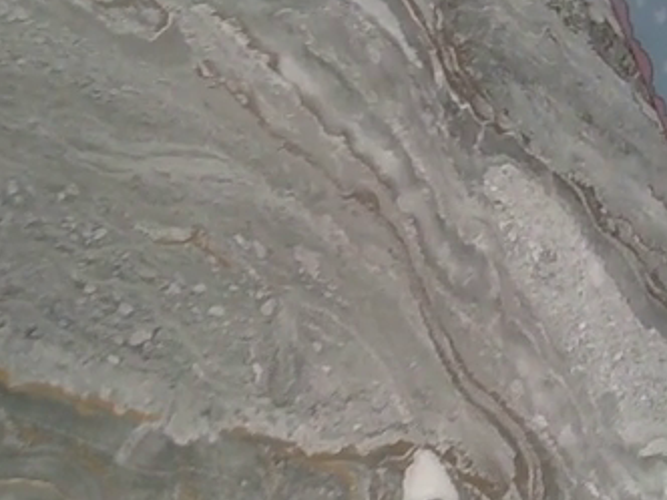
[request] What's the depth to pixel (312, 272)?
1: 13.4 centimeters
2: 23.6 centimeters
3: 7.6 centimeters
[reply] 2
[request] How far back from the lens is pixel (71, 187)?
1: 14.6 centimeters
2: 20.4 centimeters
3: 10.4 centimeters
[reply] 2
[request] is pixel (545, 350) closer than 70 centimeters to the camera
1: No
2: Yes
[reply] 2
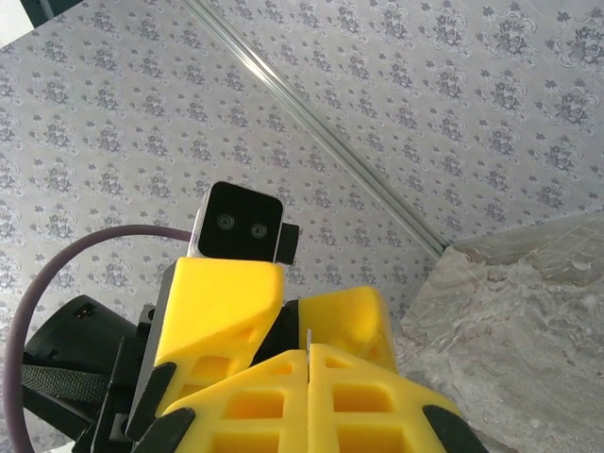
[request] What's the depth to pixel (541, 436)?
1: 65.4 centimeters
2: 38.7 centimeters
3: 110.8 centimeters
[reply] 2
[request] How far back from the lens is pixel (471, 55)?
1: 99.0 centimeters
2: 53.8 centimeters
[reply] 2
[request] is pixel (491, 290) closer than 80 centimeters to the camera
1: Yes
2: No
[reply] 1
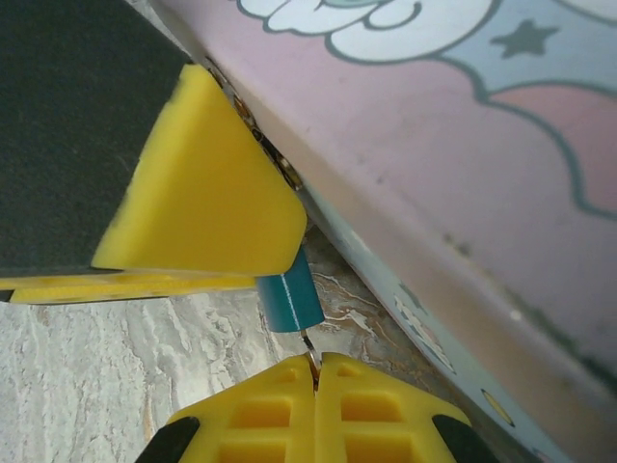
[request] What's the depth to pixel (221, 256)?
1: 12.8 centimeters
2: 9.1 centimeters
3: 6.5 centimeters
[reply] 3
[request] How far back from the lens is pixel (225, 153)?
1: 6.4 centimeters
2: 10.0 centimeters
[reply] 1
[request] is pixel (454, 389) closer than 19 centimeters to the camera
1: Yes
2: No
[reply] 1
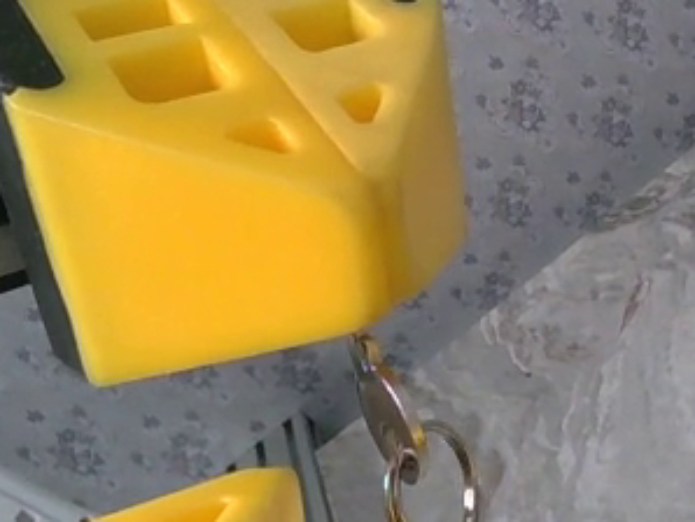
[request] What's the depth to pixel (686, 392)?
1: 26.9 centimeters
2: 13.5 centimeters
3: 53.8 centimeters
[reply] 3
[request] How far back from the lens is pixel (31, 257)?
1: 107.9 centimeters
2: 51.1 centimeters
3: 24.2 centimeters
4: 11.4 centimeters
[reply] 4
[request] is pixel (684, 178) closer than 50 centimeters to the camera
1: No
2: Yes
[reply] 1
